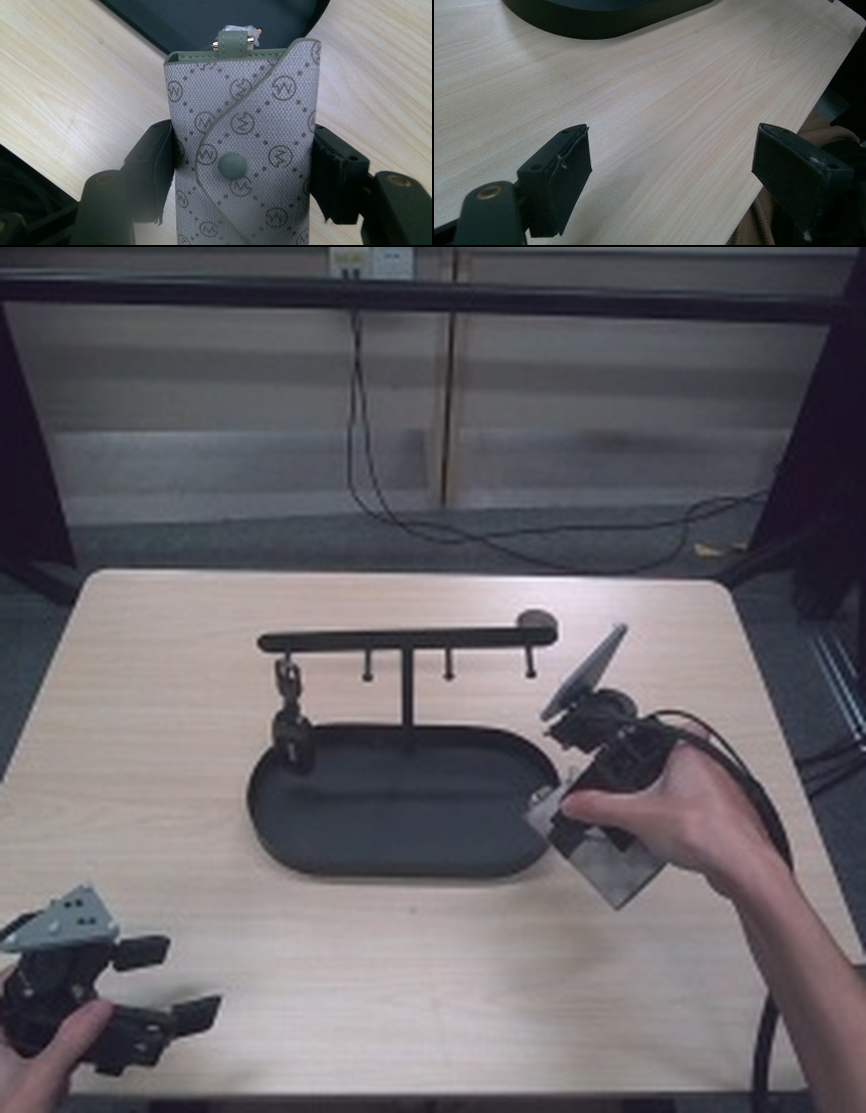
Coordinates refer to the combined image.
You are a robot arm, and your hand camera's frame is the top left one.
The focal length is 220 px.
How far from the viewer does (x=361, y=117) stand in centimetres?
19.5

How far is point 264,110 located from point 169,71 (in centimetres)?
3.5

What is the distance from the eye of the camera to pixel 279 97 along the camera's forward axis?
0.070m

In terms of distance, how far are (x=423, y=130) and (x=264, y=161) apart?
20.2cm

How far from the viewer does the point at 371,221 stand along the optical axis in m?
0.064

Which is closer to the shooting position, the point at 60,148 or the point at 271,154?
the point at 271,154

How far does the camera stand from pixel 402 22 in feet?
0.586

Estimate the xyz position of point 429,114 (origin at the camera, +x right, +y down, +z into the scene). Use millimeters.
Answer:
(184, -6, 190)

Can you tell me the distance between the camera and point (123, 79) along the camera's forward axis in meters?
0.205

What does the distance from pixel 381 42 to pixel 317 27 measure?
0.178ft

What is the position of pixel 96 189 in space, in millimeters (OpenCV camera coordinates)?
(-33, 19, 61)

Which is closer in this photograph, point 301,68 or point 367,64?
point 301,68

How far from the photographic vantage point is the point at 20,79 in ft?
0.700

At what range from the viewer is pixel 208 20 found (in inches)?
7.42

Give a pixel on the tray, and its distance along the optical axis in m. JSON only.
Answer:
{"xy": [194, 20], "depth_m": 0.189}

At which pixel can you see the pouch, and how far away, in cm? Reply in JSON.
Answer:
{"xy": [243, 138], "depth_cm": 7.4}

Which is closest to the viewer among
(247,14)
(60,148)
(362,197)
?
(362,197)

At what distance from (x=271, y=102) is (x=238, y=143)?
1.7cm

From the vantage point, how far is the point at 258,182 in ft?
0.255
